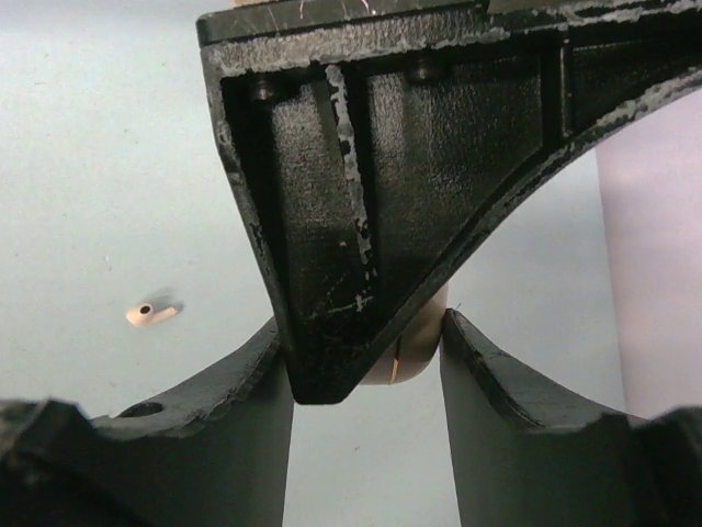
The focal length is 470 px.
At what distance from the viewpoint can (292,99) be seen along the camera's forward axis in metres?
0.081

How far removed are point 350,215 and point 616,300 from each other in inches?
22.53

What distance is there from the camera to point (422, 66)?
0.250ft

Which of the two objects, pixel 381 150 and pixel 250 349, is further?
pixel 250 349

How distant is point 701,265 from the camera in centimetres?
47.4

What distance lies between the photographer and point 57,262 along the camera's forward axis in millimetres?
309

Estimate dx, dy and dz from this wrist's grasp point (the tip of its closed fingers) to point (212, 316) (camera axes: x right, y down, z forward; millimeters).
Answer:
(-107, 21, 199)

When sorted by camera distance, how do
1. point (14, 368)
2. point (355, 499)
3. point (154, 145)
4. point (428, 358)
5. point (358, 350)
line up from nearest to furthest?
1. point (358, 350)
2. point (428, 358)
3. point (14, 368)
4. point (154, 145)
5. point (355, 499)

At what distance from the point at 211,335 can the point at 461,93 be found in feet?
0.997

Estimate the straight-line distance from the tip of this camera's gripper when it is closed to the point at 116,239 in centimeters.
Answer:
24.3

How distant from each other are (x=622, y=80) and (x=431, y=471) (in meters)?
0.407

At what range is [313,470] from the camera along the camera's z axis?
369mm

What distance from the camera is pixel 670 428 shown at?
3.8 cm

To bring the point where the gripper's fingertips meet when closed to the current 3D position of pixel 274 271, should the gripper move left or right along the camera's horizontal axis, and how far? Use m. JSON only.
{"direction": "left", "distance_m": 0.021}

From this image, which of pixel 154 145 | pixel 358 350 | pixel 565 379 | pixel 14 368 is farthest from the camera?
pixel 565 379

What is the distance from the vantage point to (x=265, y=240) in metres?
0.089

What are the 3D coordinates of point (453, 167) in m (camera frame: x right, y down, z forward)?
(0.018, -0.017, 0.083)

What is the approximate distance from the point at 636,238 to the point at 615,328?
0.359 ft

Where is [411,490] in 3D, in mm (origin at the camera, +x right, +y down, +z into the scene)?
(53, 197, 406)

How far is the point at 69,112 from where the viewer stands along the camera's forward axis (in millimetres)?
320

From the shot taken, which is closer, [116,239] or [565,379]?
[116,239]

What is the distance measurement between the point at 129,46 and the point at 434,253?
0.342m

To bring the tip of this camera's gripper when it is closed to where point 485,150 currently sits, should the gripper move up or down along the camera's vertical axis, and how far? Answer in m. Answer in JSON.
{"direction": "up", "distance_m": 0.037}

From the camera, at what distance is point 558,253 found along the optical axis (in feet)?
1.700

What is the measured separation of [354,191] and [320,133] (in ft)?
0.038

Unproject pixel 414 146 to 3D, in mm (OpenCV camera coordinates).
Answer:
(11, -20, 82)

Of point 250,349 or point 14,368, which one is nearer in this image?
point 250,349
